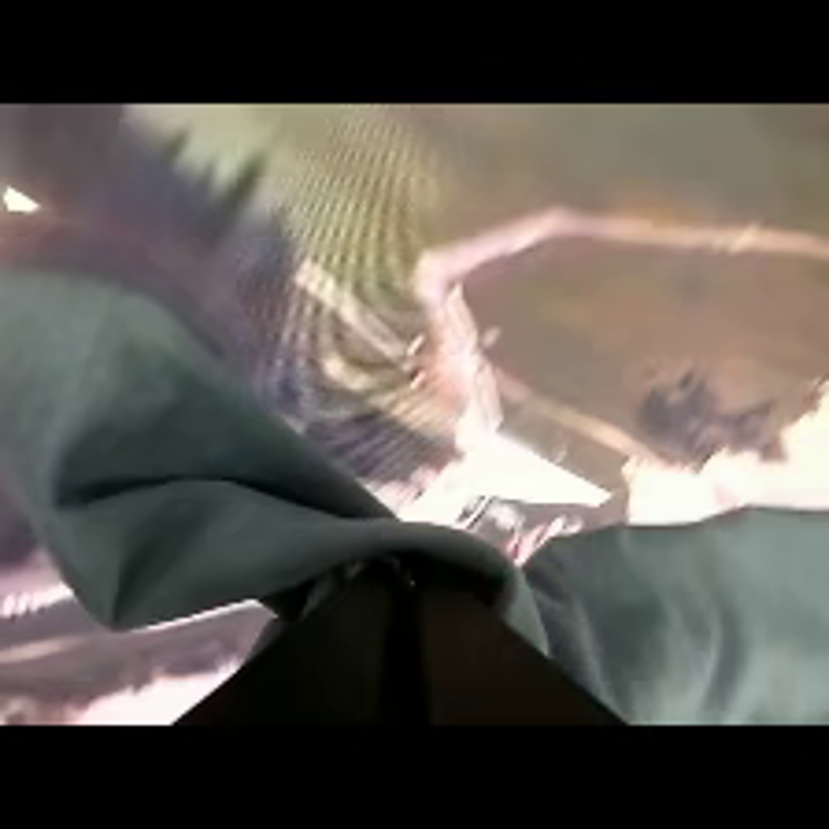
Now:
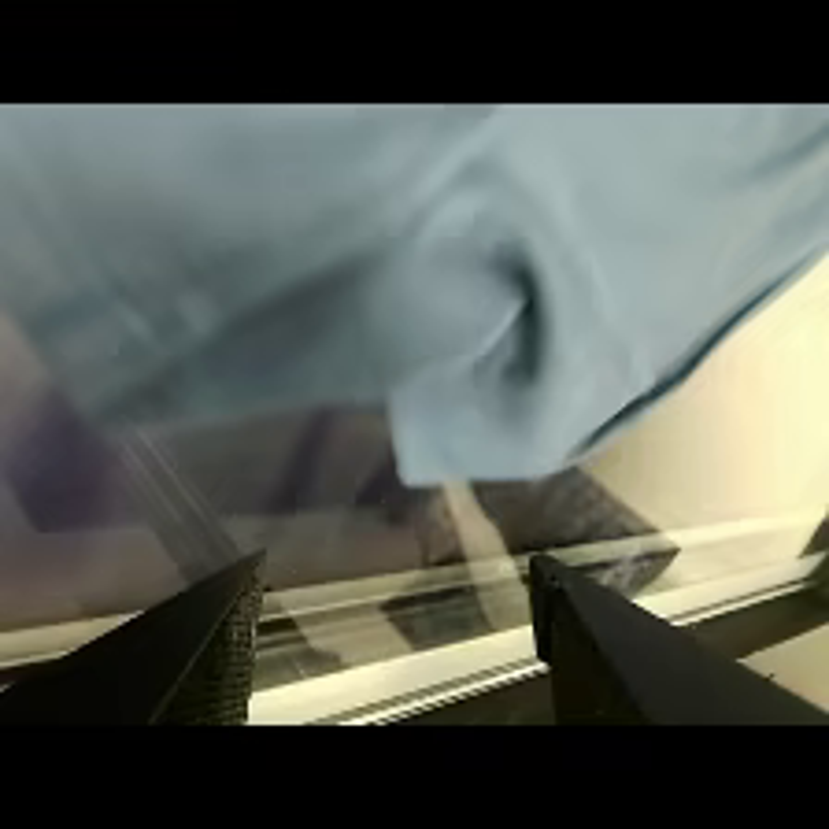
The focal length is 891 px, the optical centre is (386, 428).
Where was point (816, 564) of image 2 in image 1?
out of view
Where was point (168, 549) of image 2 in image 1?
out of view
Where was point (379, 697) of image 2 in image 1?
out of view
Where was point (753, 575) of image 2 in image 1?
out of view
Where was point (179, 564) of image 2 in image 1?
out of view
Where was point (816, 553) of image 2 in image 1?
out of view
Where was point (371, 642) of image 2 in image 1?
out of view
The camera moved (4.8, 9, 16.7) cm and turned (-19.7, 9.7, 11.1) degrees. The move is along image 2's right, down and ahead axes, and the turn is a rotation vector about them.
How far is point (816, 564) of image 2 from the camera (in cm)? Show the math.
Match in image 1: out of view, so can't triangulate
Depth ≈ 65.8 cm
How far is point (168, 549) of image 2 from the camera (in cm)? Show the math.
Match in image 1: out of view, so can't triangulate
Depth ≈ 26.2 cm
